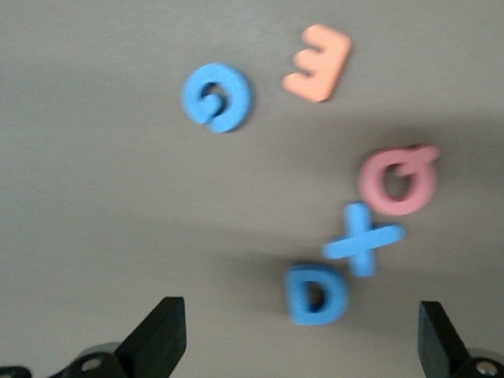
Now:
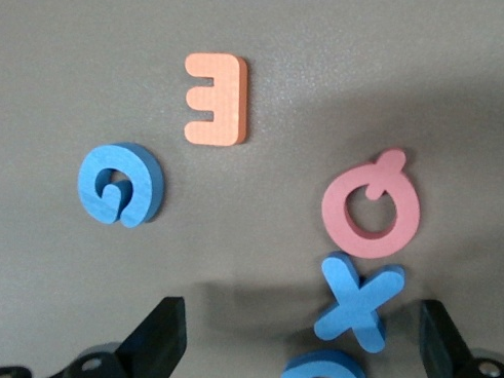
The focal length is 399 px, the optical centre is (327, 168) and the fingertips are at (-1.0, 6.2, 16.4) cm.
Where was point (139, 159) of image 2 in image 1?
[241, 84]
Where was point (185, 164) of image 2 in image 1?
[273, 100]
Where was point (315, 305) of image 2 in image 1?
[329, 233]
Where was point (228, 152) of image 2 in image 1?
[309, 104]
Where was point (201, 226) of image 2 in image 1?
[268, 150]
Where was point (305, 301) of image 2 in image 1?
[322, 228]
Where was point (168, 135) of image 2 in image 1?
[268, 74]
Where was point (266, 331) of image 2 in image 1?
[286, 240]
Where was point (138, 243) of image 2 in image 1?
[212, 146]
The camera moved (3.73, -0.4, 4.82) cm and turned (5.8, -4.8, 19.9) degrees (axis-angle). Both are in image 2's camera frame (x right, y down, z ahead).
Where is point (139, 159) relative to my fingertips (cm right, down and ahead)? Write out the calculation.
In image 1: (241, 84)
Lens distortion: small
Without the rotation = (241, 84) rotated by (-5.8, 4.8, -19.9) degrees = (260, 153)
Shift in x = 260 - 139 = 121 px
Pixels from centre = 260 - 327 = -67 px
Depth = (focal length × move right - pixels from centre × move ahead) / shift = (399 × 3.73 - (-67) × 4.82) / 121 = (1488.27 - (-322.94)) / 121 = 1811.21 / 121 = 15.0 cm
Right of the camera = (x - centre x) × depth / focal length = (139 - 327) × 15.0 / 399 = -7.1 cm
Down from the camera = (y - centre y) × depth / focal length = (159 - 168) × 15.0 / 399 = -0.3 cm
From the fingertips = (right, down, depth) - fingertips = (-7.1, -0.3, 15.0) - (-1.0, 6.2, 16.4) = (-6.1, -6.5, -1.4) cm
Between the fingers? no
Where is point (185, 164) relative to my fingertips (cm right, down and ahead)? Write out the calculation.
In image 1: (273, 100)
Lens distortion: small
Without the rotation = (273, 100) rotated by (-5.8, 4.8, -19.9) degrees = (294, 157)
Shift in x = 294 - 185 = 109 px
Pixels from centre = 294 - 327 = -33 px
Depth = (focal length × move right - pixels from centre × move ahead) / shift = (399 × 3.73 - (-33) × 4.82) / 109 = (1488.27 - (-159.06)) / 109 = 1647.33 / 109 = 15.1 cm
Right of the camera = (x - centre x) × depth / focal length = (185 - 327) × 15.1 / 399 = -5.4 cm
Down from the camera = (y - centre y) × depth / focal length = (164 - 168) × 15.1 / 399 = -0.2 cm
From the fingertips = (right, down, depth) - fingertips = (-5.4, -0.2, 15.1) - (-1.0, 6.2, 16.4) = (-4.4, -6.4, -1.3) cm
Between the fingers? no
